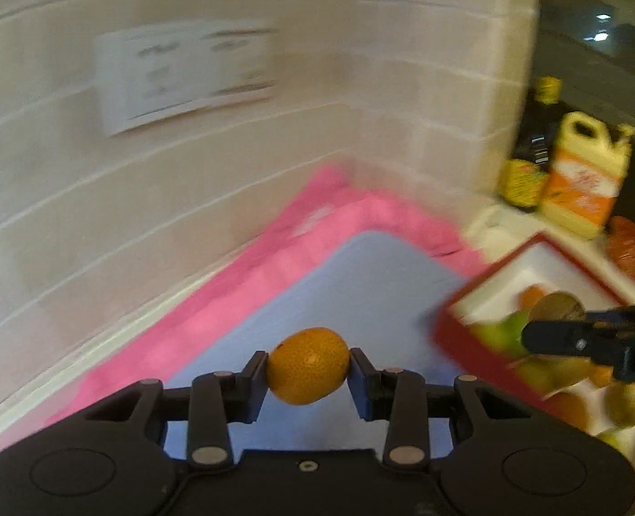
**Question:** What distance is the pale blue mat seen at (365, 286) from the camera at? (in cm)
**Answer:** 39.5 cm

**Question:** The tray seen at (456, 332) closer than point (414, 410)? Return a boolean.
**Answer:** false

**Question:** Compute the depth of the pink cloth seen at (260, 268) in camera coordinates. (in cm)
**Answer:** 37.9 cm

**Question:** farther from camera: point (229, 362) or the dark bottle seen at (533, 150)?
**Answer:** the dark bottle seen at (533, 150)

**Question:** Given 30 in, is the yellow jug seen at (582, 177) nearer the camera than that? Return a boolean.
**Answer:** true

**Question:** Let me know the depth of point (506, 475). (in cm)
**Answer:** 4.7 cm

